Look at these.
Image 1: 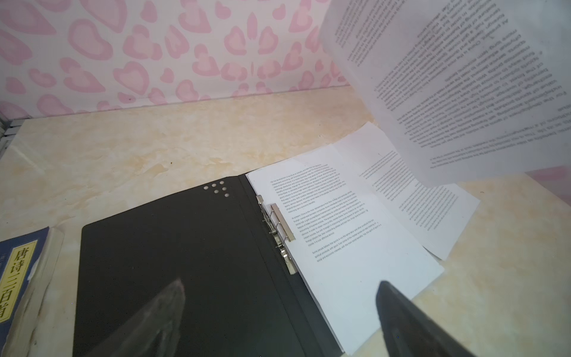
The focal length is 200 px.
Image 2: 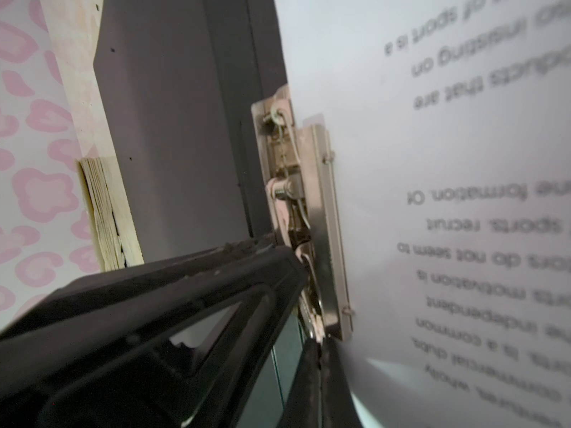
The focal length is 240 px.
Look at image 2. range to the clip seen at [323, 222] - 8 cm
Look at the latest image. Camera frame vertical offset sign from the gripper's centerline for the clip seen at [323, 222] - up
